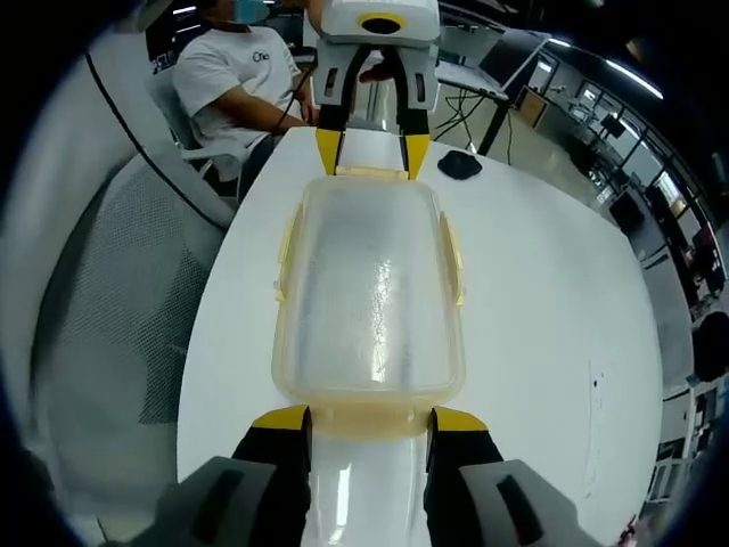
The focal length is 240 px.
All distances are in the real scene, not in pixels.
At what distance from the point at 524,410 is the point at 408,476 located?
161 millimetres

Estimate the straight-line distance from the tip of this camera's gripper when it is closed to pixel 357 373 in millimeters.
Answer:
21

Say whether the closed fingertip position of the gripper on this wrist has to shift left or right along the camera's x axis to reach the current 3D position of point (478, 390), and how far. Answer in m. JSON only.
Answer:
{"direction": "right", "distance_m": 0.115}

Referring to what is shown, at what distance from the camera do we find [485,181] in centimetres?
39.8

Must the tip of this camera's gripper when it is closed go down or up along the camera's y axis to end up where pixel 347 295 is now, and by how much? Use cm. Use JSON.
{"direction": "up", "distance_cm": 5.2}

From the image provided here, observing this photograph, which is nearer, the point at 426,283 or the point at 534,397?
the point at 426,283

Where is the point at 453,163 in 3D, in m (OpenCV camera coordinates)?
(0.161, -0.233, 0.374)

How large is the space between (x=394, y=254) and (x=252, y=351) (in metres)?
0.174

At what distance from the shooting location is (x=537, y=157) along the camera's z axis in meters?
2.064

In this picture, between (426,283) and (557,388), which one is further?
(557,388)

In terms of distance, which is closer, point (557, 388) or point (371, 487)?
point (371, 487)

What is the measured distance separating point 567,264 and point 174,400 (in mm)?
665

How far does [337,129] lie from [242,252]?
0.194 meters

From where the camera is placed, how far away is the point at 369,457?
192mm

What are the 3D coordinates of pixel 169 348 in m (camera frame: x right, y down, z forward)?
(-0.245, 0.071, 0.219)

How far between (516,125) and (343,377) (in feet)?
13.824

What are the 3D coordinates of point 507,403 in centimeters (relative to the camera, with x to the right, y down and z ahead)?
(16.7, 13.3, 22.4)

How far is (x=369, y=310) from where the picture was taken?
15.7 cm

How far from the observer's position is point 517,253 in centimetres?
32.3

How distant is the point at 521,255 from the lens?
1.060ft

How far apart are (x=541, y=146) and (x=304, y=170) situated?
3880 mm

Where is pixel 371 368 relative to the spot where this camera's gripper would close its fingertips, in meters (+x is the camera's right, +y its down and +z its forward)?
(-0.008, -0.008, 0.013)

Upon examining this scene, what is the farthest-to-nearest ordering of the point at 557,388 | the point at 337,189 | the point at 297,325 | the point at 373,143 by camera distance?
1. the point at 373,143
2. the point at 557,388
3. the point at 337,189
4. the point at 297,325

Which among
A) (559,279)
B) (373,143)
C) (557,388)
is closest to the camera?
(557,388)

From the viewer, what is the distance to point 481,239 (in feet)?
1.064

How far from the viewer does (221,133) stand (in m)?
0.515

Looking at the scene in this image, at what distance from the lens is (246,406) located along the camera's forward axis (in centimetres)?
20.0
